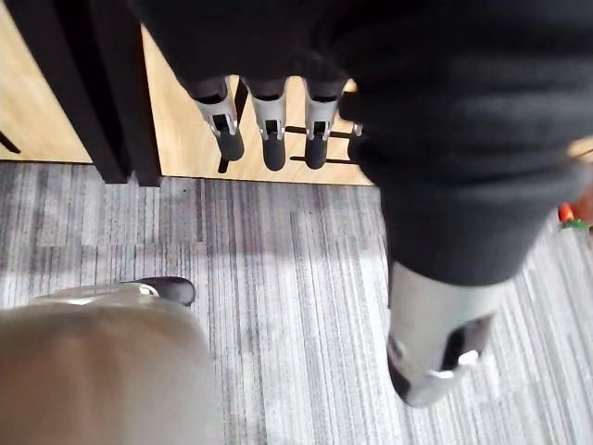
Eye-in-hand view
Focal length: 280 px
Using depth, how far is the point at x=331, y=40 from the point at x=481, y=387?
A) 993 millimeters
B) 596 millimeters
A
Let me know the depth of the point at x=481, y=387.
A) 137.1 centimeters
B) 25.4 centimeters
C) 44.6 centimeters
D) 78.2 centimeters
D
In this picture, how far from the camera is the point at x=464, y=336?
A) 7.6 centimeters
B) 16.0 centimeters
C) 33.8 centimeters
A
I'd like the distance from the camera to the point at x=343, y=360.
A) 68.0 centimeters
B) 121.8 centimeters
A
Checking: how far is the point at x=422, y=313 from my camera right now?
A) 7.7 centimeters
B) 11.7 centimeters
A
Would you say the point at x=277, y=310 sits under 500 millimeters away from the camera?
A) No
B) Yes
A
